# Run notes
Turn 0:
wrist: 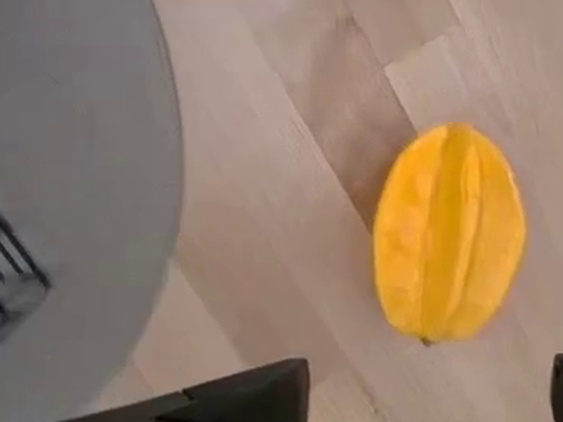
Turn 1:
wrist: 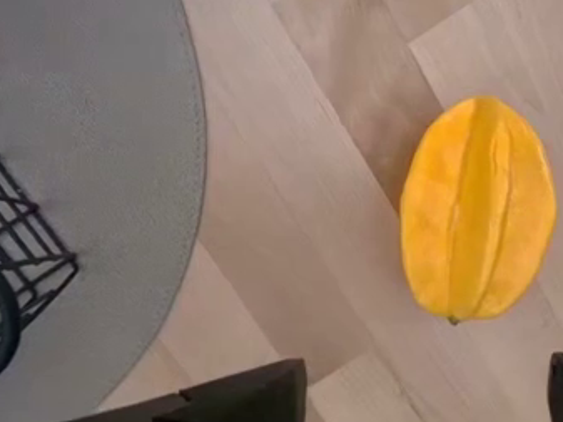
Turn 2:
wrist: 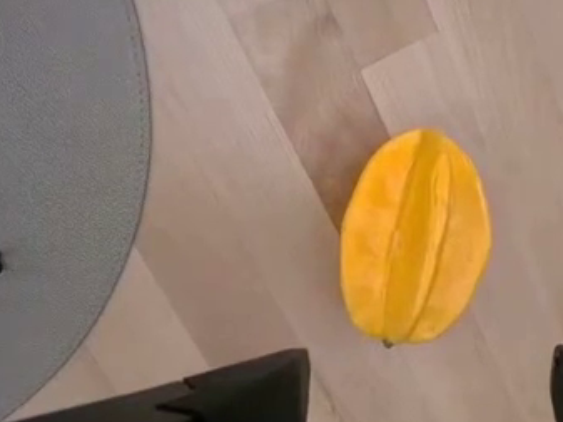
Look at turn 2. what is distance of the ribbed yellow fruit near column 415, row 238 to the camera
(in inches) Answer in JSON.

{"estimate_in": 9.4}

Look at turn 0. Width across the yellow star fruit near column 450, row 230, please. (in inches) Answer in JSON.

{"estimate_in": 2.8}

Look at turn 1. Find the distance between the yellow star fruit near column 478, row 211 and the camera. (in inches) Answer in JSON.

{"estimate_in": 9.0}

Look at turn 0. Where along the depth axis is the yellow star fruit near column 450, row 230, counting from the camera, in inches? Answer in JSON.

{"estimate_in": 9.3}

